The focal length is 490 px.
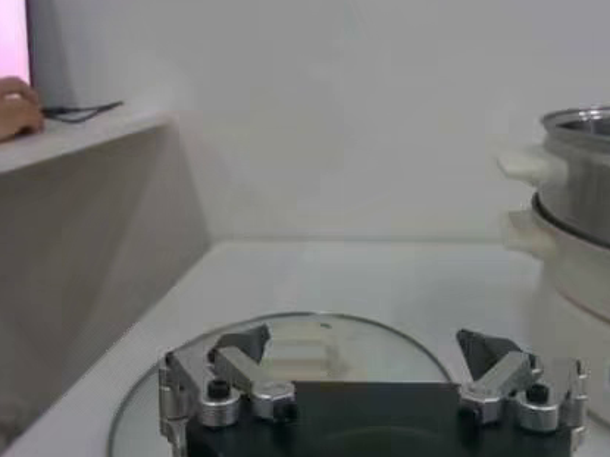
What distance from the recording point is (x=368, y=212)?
734 millimetres

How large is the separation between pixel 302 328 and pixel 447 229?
30.3 cm

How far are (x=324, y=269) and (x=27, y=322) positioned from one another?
64.8cm

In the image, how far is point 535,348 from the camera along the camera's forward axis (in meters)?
0.43

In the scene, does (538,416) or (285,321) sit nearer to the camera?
(538,416)

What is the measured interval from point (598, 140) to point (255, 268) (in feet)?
1.57

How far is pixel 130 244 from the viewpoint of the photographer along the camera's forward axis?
33.72 inches

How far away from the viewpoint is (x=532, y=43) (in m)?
0.60

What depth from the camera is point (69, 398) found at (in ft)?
1.52

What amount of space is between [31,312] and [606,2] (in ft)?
3.51

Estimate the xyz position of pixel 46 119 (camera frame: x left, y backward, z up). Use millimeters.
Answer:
(360, -702, 152)

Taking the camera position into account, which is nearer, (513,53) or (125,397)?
(125,397)

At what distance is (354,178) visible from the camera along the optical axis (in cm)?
72.1

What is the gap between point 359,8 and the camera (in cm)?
64.2

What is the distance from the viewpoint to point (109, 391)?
469mm

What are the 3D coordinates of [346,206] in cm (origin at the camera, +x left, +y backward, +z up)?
(-6.4, -74.0, 3.4)

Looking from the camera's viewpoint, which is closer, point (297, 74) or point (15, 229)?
point (297, 74)

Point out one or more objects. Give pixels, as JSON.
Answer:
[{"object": "lid", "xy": [300, 365]}]
